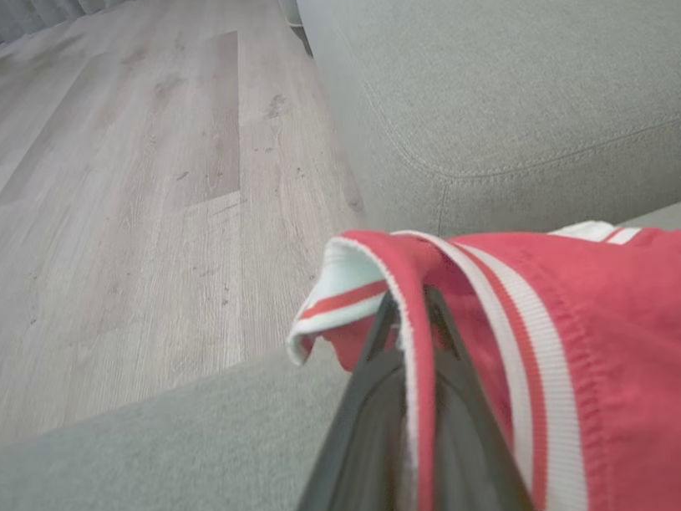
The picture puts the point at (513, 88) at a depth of 0.34 m.
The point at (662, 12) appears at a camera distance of 0.35 m.
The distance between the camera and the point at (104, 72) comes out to 1.89 m.
